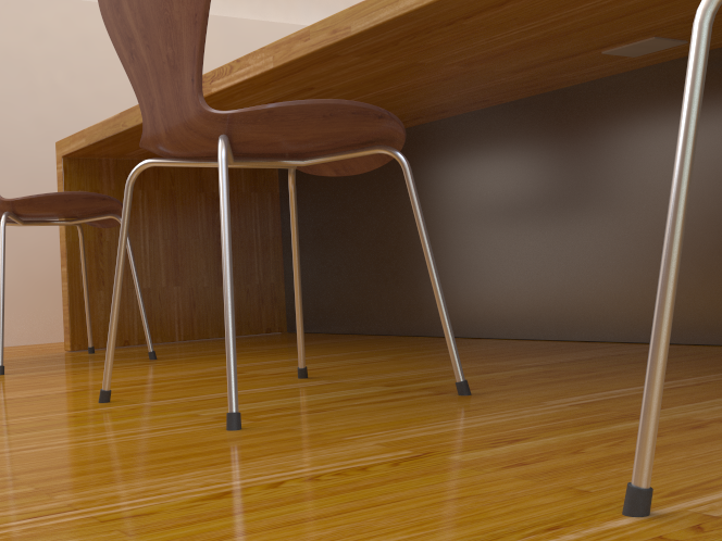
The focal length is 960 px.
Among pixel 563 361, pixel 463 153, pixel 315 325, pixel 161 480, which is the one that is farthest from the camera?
pixel 315 325

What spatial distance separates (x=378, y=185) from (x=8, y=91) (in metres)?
1.38

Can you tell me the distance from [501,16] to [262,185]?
5.51ft

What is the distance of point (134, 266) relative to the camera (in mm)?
2274

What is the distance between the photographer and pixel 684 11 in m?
1.55

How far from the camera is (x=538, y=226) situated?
223cm

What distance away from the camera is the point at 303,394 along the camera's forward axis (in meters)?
1.43

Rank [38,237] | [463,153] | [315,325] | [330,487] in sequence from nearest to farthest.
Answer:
[330,487] → [463,153] → [315,325] → [38,237]

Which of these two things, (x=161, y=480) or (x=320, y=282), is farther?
(x=320, y=282)

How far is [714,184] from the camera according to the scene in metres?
1.87

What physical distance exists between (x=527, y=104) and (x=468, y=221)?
336 millimetres

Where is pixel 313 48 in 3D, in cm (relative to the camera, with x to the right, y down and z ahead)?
(-8, -38, 164)

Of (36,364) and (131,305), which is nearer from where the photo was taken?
(36,364)

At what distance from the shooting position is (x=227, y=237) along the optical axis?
117cm

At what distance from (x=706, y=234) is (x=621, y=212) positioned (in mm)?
199

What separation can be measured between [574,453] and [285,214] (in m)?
2.27

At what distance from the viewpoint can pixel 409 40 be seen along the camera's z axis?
1.61m

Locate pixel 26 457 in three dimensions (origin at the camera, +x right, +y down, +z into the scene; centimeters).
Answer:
(-35, 20, 100)

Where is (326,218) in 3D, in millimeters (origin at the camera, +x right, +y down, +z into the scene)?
(-104, -156, 2910)

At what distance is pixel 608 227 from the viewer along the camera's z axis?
207 cm

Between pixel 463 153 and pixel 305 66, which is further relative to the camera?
pixel 463 153

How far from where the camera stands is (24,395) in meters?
1.60

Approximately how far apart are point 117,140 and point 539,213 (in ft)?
3.57
